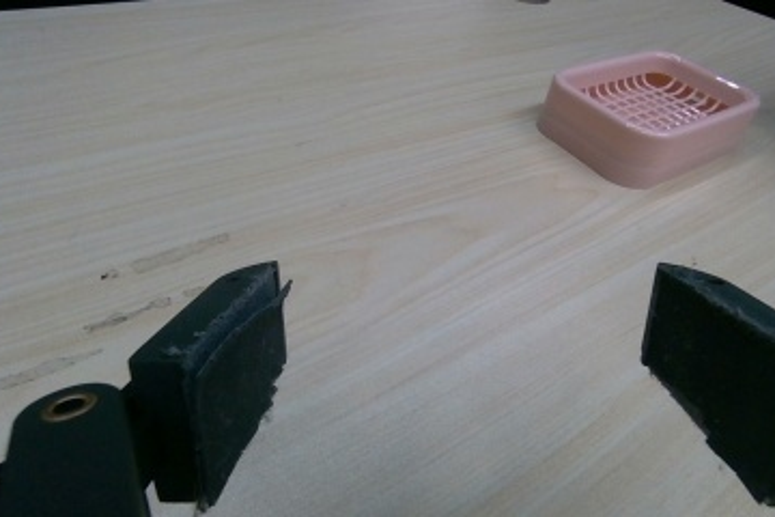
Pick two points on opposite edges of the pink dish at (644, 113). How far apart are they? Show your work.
Real size ~ 11.5 cm
Opposite edges: (557, 77), (720, 154)
Size in the image = sqrt((720 - 557)**2 + (154 - 77)**2) = 180 px
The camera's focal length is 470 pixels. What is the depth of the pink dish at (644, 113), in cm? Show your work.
Distance from the camera = focal length * real size / size in the image = 470 * 11.5 / 180 = 30.0 cm
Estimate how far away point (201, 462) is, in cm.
6.7
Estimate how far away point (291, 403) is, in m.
0.159
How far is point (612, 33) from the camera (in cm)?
43.5
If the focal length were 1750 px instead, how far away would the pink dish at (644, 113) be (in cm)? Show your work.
Distance from the camera = focal length * real size / size in the image = 1750 * 11.5 / 180 = 111.8 cm
